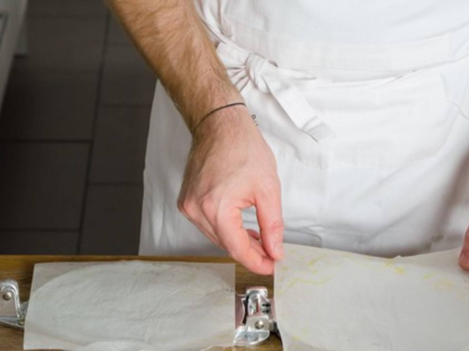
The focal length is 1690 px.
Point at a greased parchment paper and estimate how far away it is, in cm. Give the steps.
Pixel: (130, 307)
Edges: (28, 310), (234, 303)
Span in pixels = √((234 − 28)² + (310 − 303)²) = 206 px
Physical span ≈ 20.1 cm
Distance = focal length × physical span / span in pixels = 1690 × 20.1 / 206 = 164.9 cm
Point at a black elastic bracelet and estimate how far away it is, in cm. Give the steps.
Pixel: (216, 110)
Edges: (192, 130), (244, 102)
Span in pixels = √((244 − 192)² + (130 − 102)²) = 59 px
Physical span ≈ 6.0 cm
Distance = focal length × physical span / span in pixels = 1690 × 6.0 / 59 = 171.9 cm
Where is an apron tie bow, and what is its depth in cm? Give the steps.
Pixel: (275, 87)
Edges: (219, 43), (335, 136)
Span in pixels = √((335 − 219)² + (136 − 43)²) = 149 px
Physical span ≈ 16.0 cm
Distance = focal length × physical span / span in pixels = 1690 × 16.0 / 149 = 181.5 cm
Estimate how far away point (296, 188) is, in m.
1.859
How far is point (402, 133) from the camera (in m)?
1.848
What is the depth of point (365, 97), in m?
1.819
